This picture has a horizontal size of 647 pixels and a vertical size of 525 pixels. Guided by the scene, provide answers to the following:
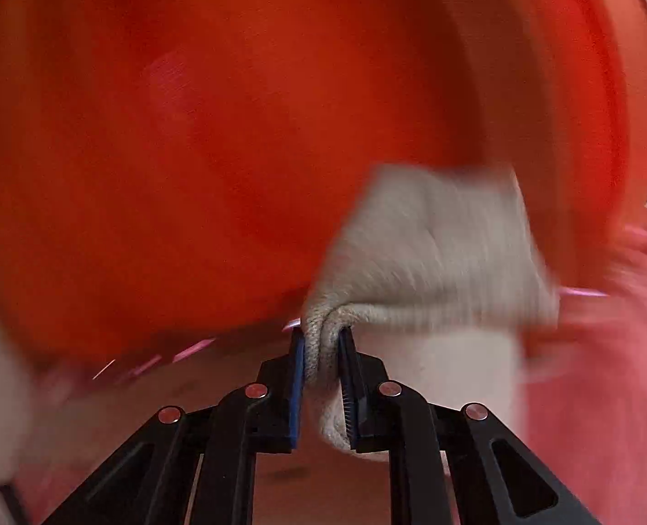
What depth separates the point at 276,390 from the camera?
8.0 cm

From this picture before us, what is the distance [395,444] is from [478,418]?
0.03 meters

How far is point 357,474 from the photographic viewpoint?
0.22 meters

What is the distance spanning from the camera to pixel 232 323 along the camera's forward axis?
0.40 m

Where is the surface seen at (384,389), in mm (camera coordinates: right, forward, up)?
(18, 75, -37)

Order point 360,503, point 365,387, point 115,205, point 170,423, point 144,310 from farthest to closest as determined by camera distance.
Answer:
point 144,310 → point 115,205 → point 360,503 → point 365,387 → point 170,423

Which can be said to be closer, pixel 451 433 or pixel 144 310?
pixel 451 433

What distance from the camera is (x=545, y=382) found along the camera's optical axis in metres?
0.20

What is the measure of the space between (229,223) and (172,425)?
26.7 centimetres

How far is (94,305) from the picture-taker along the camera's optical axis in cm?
34.1

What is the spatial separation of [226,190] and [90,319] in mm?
355

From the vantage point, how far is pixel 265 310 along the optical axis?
388 mm

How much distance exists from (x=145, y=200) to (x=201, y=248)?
0.294ft

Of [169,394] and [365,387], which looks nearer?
[365,387]

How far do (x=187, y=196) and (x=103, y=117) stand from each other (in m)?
0.14

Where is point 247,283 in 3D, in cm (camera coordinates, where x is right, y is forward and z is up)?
(-9.9, 35.5, -2.8)

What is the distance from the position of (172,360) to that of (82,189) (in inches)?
13.64

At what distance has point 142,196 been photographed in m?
0.26

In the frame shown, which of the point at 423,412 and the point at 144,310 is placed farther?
the point at 144,310

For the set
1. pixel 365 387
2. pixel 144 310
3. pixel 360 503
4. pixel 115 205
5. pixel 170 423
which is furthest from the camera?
pixel 144 310

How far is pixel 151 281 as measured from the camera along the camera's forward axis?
333 millimetres

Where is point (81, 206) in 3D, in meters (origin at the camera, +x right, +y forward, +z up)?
(-0.305, 0.250, 0.072)

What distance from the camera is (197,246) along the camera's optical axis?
0.31 m
